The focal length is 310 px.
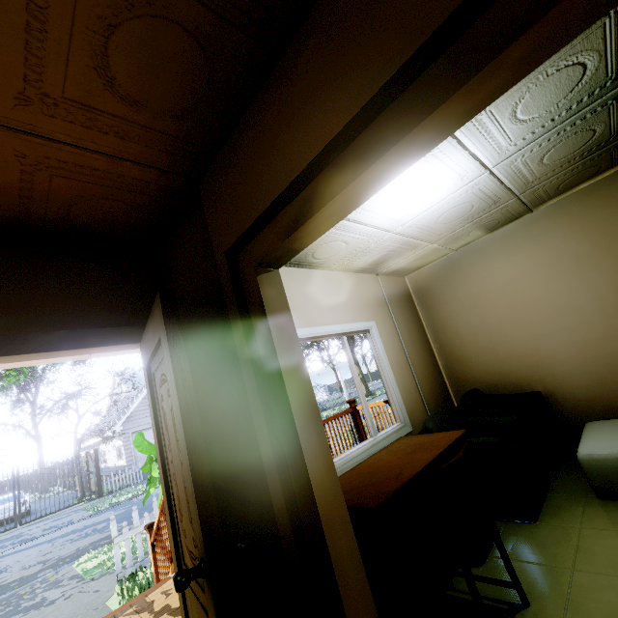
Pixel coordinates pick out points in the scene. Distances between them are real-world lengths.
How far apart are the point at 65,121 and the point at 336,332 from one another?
2774mm

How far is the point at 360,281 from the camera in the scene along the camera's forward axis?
4.22 m

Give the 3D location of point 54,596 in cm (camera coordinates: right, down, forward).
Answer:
(-505, 570, 613)

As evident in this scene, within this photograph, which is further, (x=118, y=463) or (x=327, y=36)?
(x=118, y=463)

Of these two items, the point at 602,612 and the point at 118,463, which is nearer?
the point at 602,612

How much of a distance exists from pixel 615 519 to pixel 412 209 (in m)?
2.85

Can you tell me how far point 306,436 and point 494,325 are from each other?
13.1 ft

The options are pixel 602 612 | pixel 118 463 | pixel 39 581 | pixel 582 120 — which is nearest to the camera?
pixel 602 612

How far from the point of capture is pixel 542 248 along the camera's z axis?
12.8 ft

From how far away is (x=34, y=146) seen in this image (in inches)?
52.1

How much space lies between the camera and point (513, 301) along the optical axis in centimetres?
414

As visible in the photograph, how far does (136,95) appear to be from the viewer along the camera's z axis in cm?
125

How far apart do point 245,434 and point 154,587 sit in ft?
10.9

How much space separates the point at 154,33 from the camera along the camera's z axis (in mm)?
1071

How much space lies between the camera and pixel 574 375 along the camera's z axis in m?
3.73

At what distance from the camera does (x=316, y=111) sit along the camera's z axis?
1.11 metres

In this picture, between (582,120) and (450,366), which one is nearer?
(582,120)

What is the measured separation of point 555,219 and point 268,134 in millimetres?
4080

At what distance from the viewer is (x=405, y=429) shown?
3.64m

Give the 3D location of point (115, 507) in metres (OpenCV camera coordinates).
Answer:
(-8.80, 9.02, 14.05)

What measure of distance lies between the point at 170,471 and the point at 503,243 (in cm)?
459

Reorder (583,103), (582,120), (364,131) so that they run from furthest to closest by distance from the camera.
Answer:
(582,120) → (583,103) → (364,131)

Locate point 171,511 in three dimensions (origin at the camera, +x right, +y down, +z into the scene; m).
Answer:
(-0.78, 1.14, 1.75)
